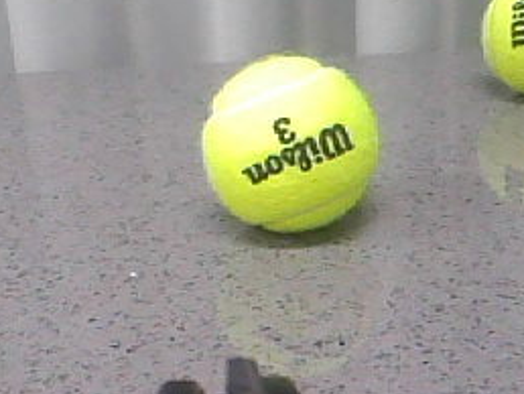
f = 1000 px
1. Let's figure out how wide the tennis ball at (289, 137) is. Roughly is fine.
6 cm.
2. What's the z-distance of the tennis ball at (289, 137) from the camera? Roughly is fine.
36 cm.
